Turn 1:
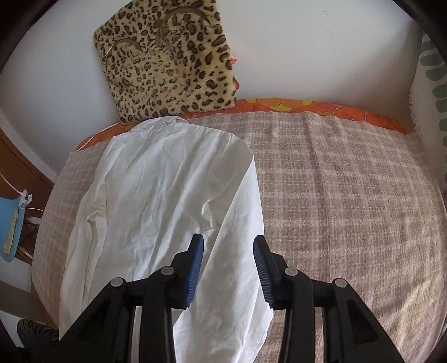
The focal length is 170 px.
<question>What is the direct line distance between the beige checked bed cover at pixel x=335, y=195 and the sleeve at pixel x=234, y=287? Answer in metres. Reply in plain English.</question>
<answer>The Euclidean distance from the beige checked bed cover at pixel x=335, y=195 to the sleeve at pixel x=234, y=287 measures 0.184 m.</answer>
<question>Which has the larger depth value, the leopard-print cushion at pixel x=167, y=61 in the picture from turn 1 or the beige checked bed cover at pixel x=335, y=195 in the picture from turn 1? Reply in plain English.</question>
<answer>Of the leopard-print cushion at pixel x=167, y=61 in the picture from turn 1 and the beige checked bed cover at pixel x=335, y=195 in the picture from turn 1, the camera is farther from the leopard-print cushion.</answer>
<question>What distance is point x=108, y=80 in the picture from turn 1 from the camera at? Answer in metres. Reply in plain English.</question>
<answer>The distance from the camera to point x=108, y=80 in the picture from turn 1 is 0.333 m.</answer>
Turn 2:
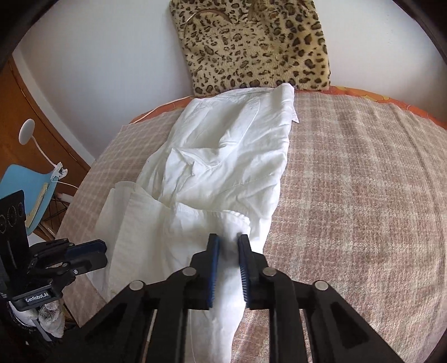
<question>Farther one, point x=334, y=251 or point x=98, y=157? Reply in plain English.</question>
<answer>Out of point x=334, y=251 and point x=98, y=157, the one further from the camera is point x=98, y=157.</answer>
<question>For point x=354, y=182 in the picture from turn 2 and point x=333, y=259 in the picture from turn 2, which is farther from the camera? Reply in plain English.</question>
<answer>Given point x=354, y=182 in the picture from turn 2 and point x=333, y=259 in the picture from turn 2, the farther one from the lens is point x=354, y=182 in the picture from turn 2.</answer>
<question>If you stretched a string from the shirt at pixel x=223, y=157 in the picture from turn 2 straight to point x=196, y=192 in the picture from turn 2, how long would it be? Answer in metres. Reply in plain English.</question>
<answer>The segment joining the shirt at pixel x=223, y=157 in the picture from turn 2 and point x=196, y=192 in the picture from turn 2 has a length of 0.051 m.</answer>
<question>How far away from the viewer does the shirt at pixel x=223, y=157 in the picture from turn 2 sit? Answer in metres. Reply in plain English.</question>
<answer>The z-distance from the camera to the shirt at pixel x=223, y=157 in the picture from turn 2 is 0.190 m.</answer>
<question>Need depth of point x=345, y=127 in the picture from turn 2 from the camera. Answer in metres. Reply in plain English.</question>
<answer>The distance between the lens and point x=345, y=127 in the picture from turn 2 is 0.208 m.</answer>
